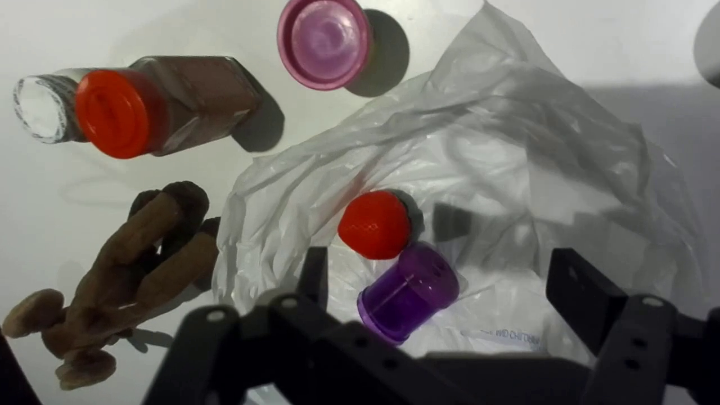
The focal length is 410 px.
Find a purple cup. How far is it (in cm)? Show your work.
Location: (416, 288)
Endpoints: (385, 272), (429, 318)
Span in the image = sqrt((429 - 385)^2 + (318 - 272)^2) = 64 px
Real span: about 4.2 cm
Depth = focal length * real span / span in the image = 410 * 4.2 / 64 = 26.9 cm
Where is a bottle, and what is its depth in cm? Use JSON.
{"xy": [161, 106], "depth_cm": 20.5}
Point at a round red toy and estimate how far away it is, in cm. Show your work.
Location: (373, 228)
Endpoints: (351, 202), (403, 248)
Span in the image = sqrt((403 - 351)^2 + (248 - 202)^2) = 69 px
Real span: about 4.5 cm
Depth = focal length * real span / span in the image = 410 * 4.5 / 69 = 26.7 cm
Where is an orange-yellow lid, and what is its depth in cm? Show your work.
Location: (121, 104)
Endpoints: (76, 113), (167, 113)
Span in the image = 167 - 76 = 91 px
Real span: about 4.3 cm
Depth = focal length * real span / span in the image = 410 * 4.3 / 91 = 19.4 cm
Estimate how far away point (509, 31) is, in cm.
19.5
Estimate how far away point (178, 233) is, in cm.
32.1
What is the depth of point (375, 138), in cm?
23.0
